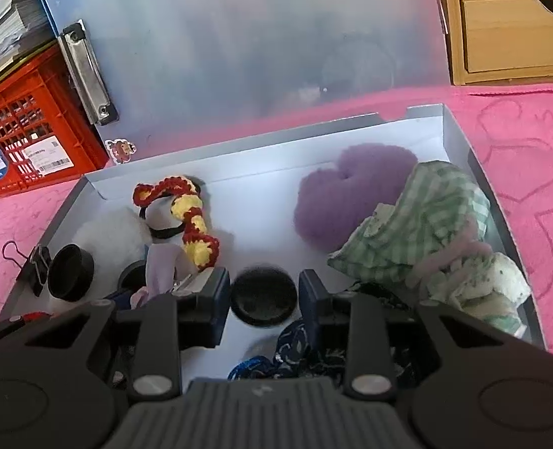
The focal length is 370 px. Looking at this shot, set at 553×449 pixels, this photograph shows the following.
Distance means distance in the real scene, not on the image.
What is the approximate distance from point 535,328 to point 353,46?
0.25 metres

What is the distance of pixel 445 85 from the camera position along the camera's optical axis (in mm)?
274

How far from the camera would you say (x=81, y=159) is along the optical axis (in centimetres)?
36.4

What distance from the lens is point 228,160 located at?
0.884 ft

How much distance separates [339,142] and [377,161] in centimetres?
5.1

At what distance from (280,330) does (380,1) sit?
24.7 cm

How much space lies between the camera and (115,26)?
267 millimetres

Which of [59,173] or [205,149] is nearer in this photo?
[205,149]

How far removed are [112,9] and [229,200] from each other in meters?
0.20

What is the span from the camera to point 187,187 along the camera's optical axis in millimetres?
261

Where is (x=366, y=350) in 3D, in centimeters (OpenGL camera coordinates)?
(1.8, -2.6, -7.1)

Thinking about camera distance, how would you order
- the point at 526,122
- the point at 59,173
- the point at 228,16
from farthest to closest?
1. the point at 59,173
2. the point at 228,16
3. the point at 526,122

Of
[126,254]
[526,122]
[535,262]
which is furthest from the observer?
[526,122]

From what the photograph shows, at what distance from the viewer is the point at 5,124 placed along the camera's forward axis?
33.8 cm

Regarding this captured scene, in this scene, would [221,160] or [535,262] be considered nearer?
[535,262]

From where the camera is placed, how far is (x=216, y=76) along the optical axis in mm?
299

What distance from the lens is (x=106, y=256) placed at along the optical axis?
201 millimetres

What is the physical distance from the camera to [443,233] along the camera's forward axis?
0.13 metres

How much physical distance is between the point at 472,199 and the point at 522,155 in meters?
0.12

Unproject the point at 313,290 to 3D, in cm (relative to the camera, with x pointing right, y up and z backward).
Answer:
(1.1, -2.0, -11.3)

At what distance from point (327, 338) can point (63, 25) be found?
33.5 cm

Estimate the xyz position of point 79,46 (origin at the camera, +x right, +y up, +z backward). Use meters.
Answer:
(-0.173, 0.153, -0.268)

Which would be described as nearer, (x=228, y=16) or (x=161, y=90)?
(x=228, y=16)
